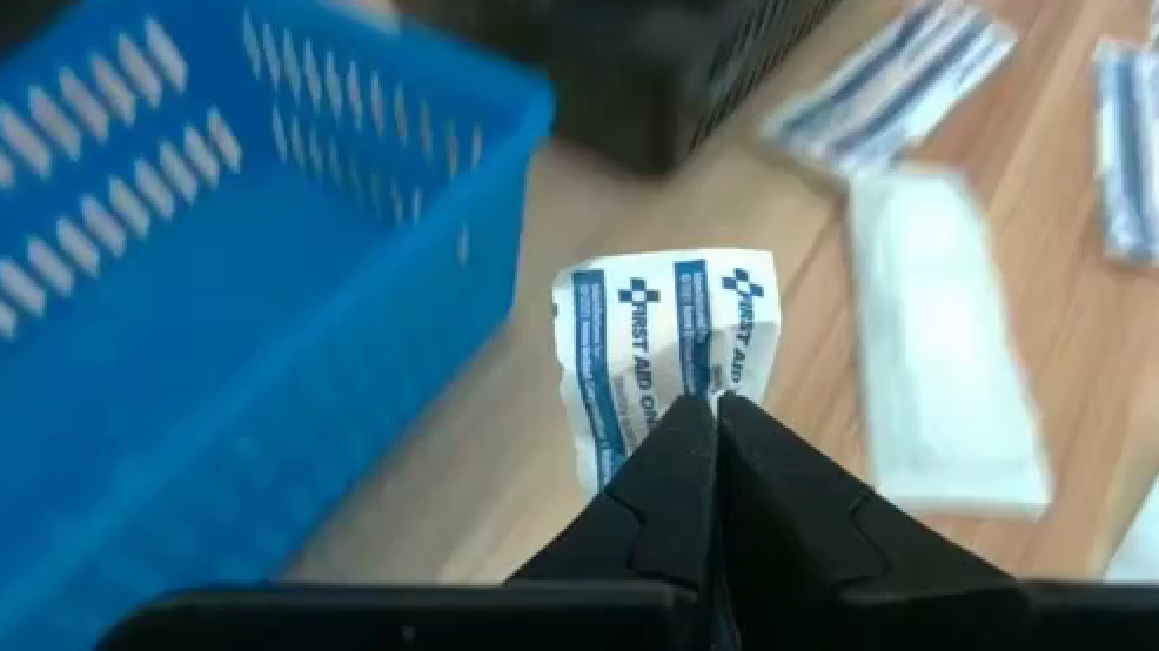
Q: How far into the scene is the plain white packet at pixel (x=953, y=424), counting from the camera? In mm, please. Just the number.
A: 163
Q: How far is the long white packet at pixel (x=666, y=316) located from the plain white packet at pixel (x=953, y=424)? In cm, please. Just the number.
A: 8.8
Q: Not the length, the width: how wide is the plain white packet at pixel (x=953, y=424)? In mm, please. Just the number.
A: 35
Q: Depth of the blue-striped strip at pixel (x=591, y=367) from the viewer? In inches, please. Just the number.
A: 4.2
